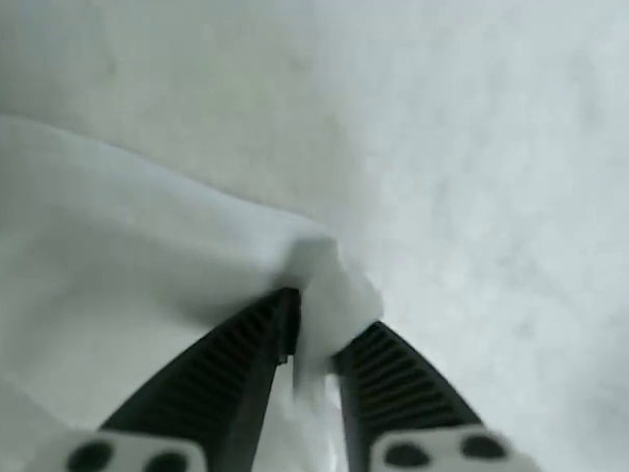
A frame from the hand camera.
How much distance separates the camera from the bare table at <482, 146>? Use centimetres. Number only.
10.6

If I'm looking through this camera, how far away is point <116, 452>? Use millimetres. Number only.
73

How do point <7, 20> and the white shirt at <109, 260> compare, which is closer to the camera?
point <7, 20>

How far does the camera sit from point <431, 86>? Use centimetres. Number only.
10.1

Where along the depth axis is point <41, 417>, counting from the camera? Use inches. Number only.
5.9

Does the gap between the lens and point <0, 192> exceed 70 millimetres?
yep

